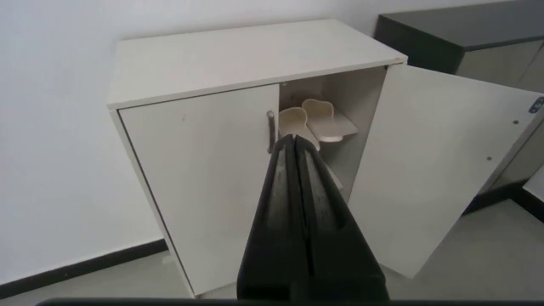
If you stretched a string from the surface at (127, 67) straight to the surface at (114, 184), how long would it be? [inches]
19.5 in
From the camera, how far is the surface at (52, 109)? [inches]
26.6 in
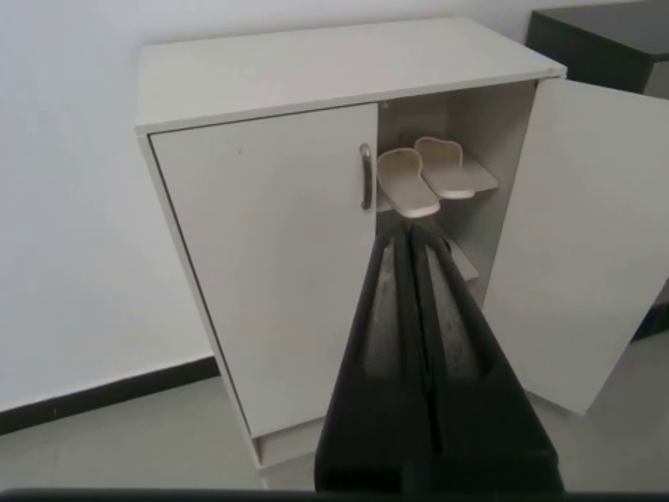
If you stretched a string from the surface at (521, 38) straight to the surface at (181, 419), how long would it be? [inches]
45.9 in
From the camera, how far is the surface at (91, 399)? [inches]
45.7 in
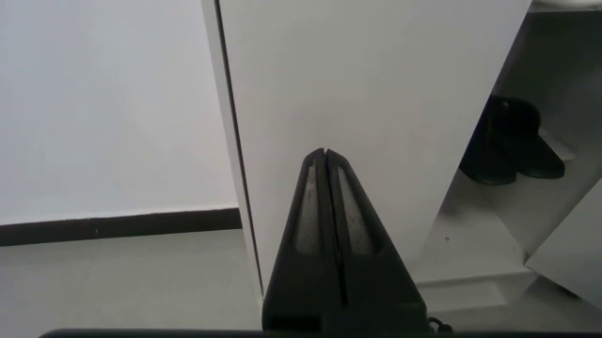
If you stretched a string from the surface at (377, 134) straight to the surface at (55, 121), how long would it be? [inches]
25.0 in
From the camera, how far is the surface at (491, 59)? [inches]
11.2 in
